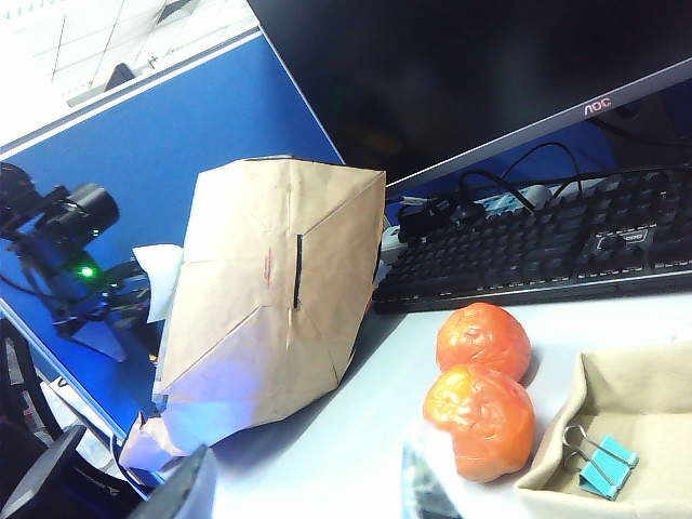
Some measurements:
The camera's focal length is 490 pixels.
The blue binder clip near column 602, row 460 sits 289 mm from the camera.
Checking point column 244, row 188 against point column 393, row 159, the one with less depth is point column 244, row 188.
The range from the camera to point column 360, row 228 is 543 mm.
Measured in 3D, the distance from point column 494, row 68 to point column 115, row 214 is 473 mm.
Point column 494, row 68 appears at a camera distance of 497 mm.
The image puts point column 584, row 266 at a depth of 442 mm.
